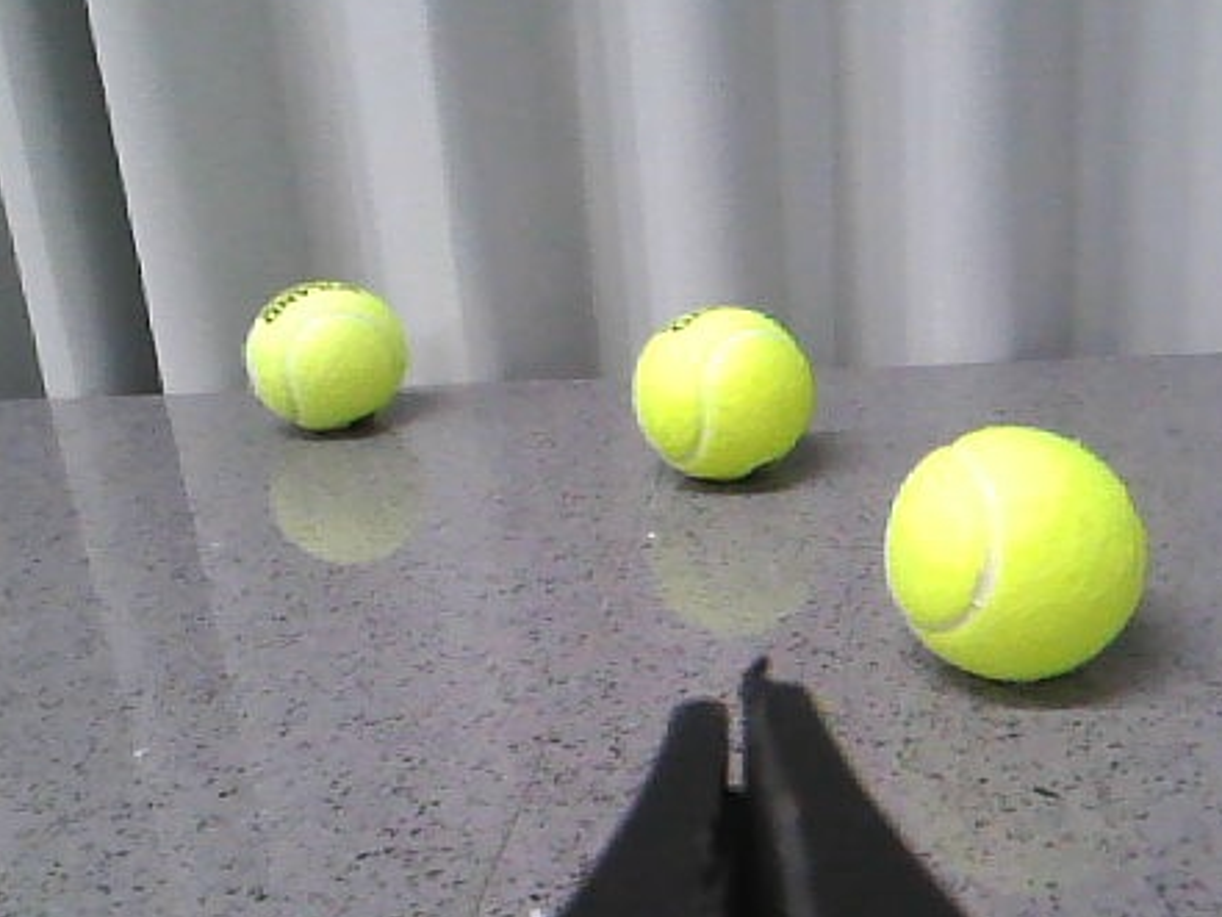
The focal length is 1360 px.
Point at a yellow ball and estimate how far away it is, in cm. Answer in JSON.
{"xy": [1015, 547], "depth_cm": 33.4}
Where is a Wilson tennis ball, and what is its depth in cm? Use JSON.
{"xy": [325, 353], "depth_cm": 58.8}
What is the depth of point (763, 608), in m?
0.416
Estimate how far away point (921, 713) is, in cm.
35.1
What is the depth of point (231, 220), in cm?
69.2
